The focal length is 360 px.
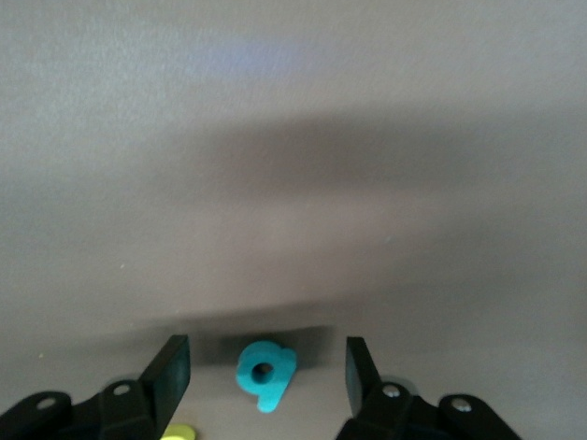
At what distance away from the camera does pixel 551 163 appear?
0.15 m

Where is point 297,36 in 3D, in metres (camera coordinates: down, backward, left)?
(-0.066, -0.130, -0.001)

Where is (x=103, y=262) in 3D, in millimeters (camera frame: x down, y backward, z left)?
(18, -152, 80)

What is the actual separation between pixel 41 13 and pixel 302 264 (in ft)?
0.44

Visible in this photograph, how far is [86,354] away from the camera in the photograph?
0.16 m

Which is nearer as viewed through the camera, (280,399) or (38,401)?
(38,401)

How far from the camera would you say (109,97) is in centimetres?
13.4

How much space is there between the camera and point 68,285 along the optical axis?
0.15 m

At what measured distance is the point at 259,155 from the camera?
0.14 metres

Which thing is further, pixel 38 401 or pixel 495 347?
pixel 495 347

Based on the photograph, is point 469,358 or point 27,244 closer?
point 27,244

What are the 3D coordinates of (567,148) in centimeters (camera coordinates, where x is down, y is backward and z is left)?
(-2.9, -14.5, -11.1)

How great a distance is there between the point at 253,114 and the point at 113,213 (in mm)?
69

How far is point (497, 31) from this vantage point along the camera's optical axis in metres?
0.13

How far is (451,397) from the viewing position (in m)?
0.11

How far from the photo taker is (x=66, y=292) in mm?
155

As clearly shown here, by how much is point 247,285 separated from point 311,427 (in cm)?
8.4

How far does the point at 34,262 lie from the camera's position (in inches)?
5.93

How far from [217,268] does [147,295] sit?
34mm

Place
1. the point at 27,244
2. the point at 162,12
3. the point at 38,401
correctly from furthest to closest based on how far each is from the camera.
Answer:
the point at 27,244, the point at 162,12, the point at 38,401

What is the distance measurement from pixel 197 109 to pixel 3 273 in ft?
0.36

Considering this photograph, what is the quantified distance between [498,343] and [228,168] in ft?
0.49

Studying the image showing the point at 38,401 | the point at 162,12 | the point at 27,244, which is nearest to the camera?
the point at 38,401
